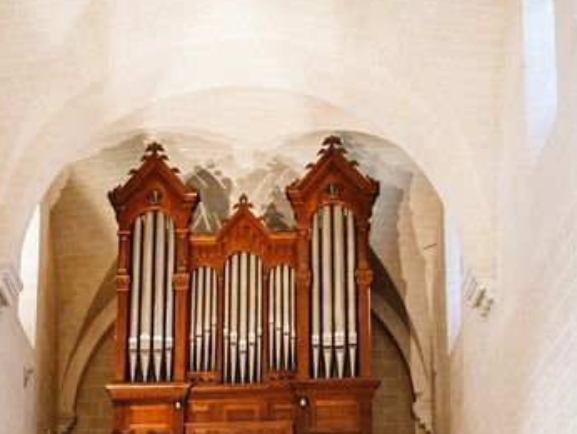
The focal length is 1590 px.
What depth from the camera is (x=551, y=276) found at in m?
11.5

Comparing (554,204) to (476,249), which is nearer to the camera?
(554,204)

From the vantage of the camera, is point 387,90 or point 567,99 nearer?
point 567,99

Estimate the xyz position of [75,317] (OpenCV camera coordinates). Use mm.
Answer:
(-2563, 1215, 19018)

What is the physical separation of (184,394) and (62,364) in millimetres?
3032

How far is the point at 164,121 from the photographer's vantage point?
17063 mm

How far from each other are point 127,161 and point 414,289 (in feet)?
12.1

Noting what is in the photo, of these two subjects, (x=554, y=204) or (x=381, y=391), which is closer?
(x=554, y=204)

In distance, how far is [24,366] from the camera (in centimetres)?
1610

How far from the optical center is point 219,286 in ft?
56.2

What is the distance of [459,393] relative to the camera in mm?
16322

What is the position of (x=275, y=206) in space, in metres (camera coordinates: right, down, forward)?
(-0.15, -0.13, 19.03)

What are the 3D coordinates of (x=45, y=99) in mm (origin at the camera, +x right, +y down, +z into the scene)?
(-2232, -1082, 14571)

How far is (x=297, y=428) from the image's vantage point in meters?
16.3

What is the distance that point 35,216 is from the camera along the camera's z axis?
17229mm

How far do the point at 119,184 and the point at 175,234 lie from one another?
5.21 feet

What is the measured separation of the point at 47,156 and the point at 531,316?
505 cm

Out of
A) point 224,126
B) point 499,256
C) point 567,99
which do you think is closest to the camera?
point 567,99

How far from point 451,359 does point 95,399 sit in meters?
4.61

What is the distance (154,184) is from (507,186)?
15.6 feet

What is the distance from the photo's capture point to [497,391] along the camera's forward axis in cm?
1366

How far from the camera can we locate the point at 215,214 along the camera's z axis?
62.7ft

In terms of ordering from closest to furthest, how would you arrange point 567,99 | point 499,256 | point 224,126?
1. point 567,99
2. point 499,256
3. point 224,126
